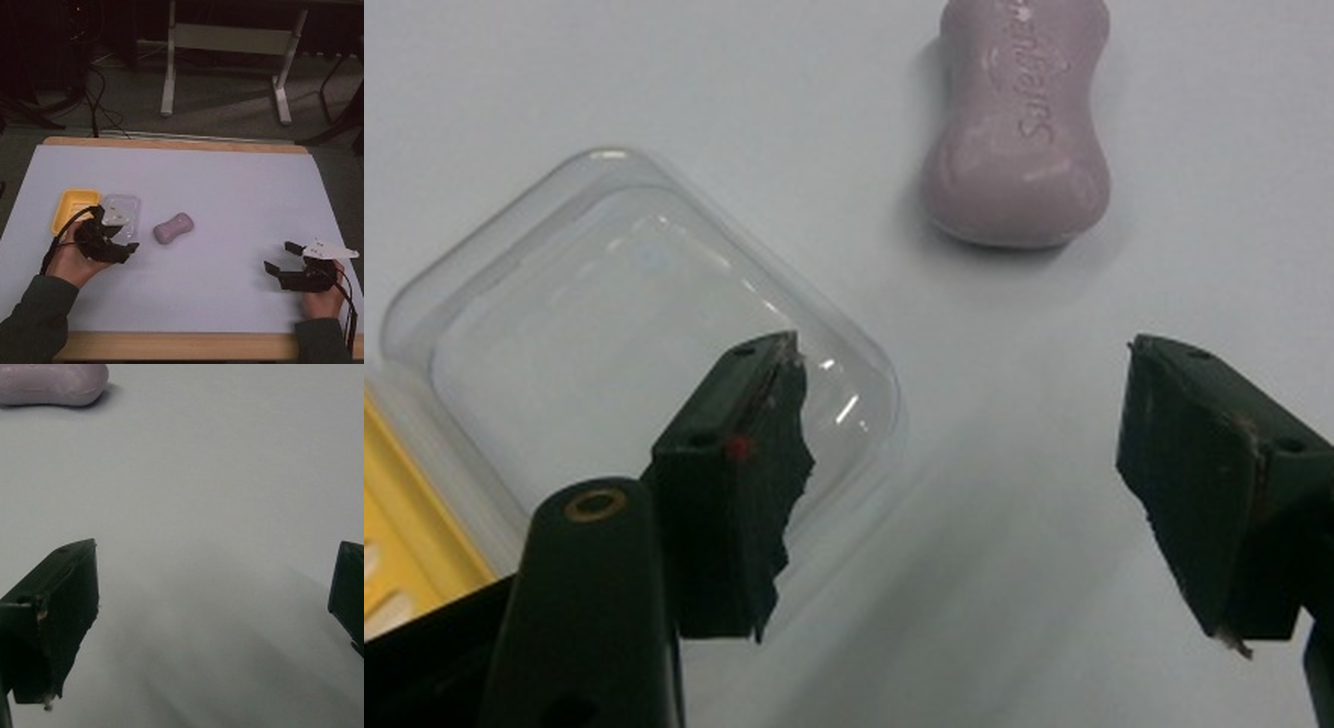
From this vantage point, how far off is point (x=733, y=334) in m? Somewhere near 0.193 meters.
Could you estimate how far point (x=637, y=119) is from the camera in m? Approximately 0.231 meters.
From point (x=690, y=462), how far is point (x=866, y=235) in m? Looks like 0.136 meters.
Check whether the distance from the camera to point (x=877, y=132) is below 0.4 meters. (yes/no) yes
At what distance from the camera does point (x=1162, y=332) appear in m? About 0.173 meters.
